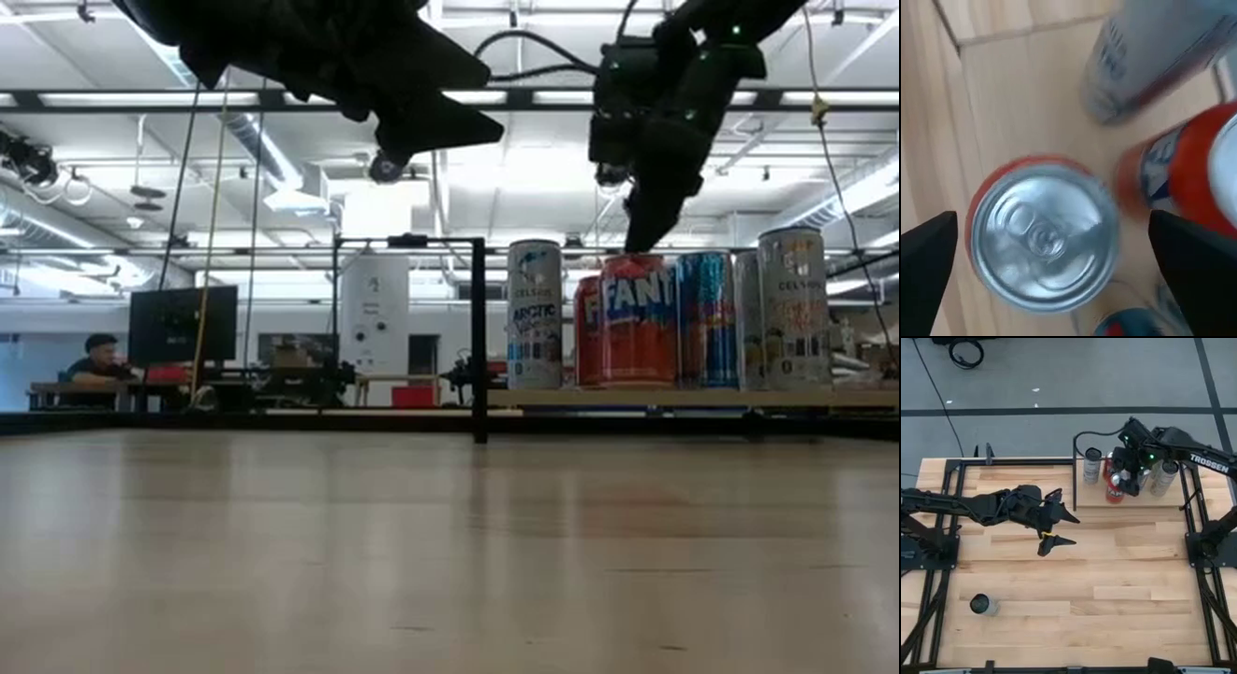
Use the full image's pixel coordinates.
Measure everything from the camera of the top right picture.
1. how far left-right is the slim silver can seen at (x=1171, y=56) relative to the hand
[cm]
Right 5 cm
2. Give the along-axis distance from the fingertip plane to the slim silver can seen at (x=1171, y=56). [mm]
31 mm
